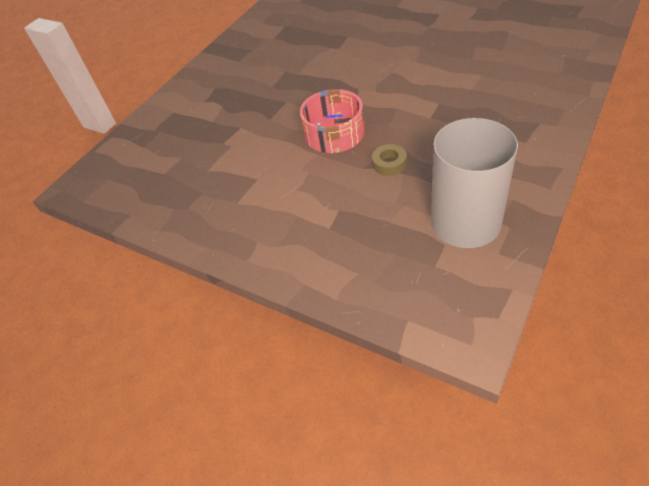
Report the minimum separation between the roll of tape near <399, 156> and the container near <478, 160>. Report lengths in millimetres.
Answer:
~97 millimeters
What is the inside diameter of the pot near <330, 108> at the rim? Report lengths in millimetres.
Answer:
~103 millimeters
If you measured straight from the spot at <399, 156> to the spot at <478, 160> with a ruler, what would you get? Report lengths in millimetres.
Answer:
~156 millimeters
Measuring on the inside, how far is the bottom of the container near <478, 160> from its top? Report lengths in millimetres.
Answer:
~151 millimeters
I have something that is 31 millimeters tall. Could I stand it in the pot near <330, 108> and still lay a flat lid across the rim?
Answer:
yes
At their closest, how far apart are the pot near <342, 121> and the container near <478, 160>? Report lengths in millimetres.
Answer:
~206 millimeters
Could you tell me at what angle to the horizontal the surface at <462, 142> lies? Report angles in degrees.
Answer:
~90 degrees
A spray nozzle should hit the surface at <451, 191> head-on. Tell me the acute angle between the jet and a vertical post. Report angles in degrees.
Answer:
~90 degrees
